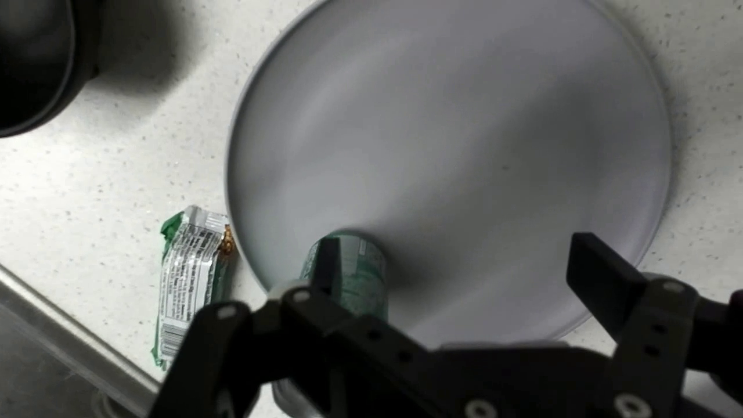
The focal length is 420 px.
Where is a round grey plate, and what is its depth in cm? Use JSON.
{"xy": [450, 125], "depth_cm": 25.3}
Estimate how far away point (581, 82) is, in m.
0.239
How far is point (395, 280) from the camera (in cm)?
29.7
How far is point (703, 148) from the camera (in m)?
0.257
